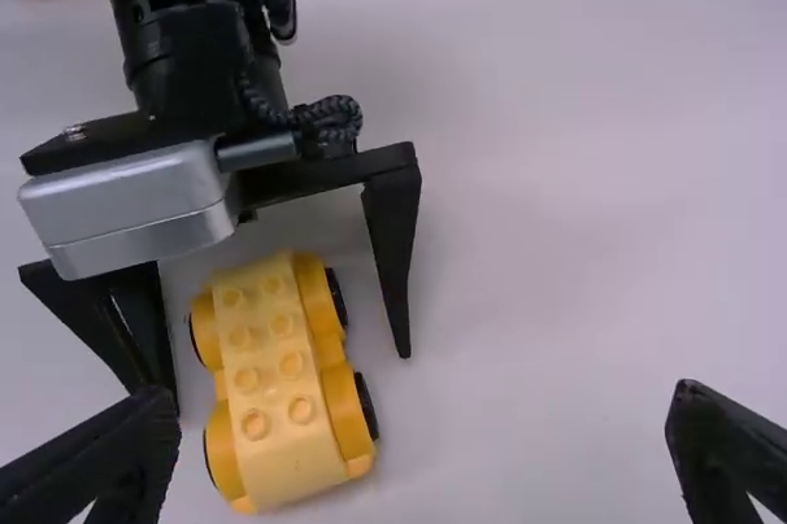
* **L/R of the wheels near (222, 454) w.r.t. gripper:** left
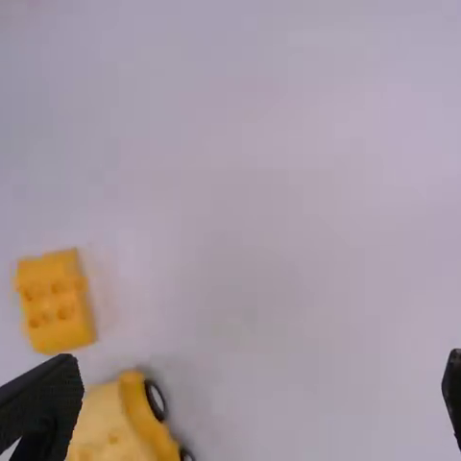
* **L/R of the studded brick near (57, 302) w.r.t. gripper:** left
